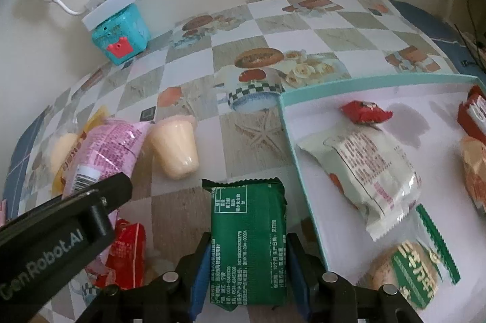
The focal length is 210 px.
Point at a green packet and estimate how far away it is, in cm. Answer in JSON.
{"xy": [249, 242], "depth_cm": 10.3}
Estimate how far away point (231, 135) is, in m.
0.163
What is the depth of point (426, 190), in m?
0.115
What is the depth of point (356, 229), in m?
0.118
